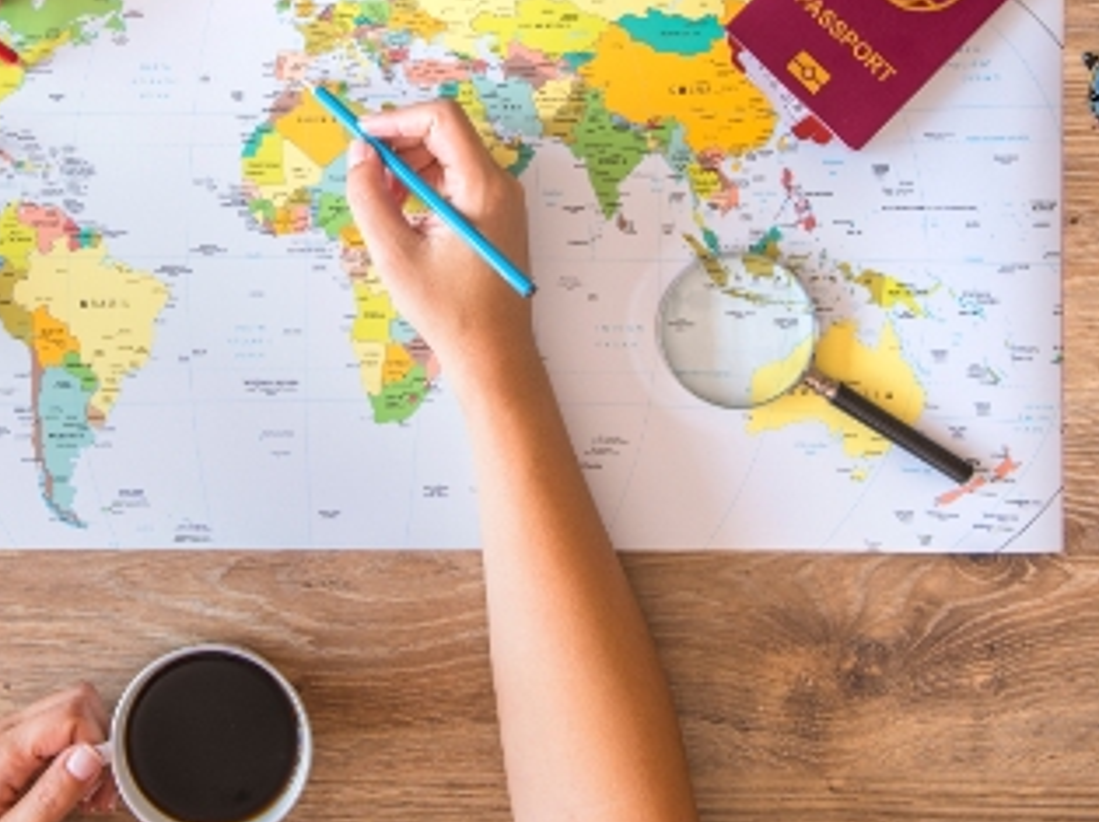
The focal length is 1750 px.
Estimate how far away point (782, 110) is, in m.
0.873
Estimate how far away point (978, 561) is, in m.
0.871
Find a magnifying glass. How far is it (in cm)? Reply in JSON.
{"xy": [764, 348], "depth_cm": 86.7}
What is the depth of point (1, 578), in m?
0.871
